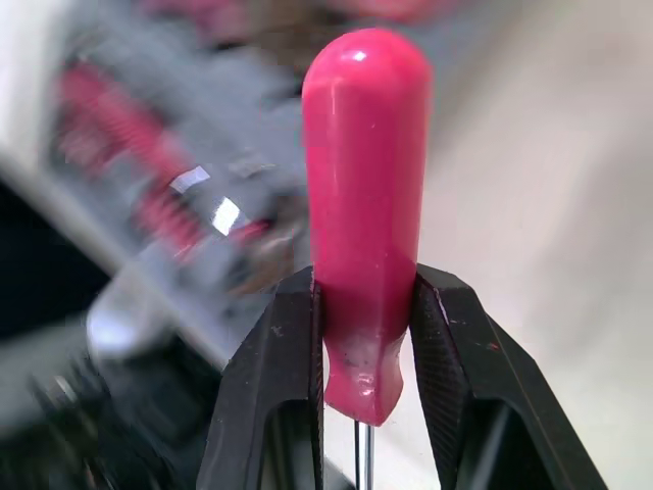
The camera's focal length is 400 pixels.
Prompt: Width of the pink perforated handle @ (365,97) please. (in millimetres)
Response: About 21 millimetres.

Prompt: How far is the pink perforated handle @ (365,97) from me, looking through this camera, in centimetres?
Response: Its depth is about 6.5 centimetres.

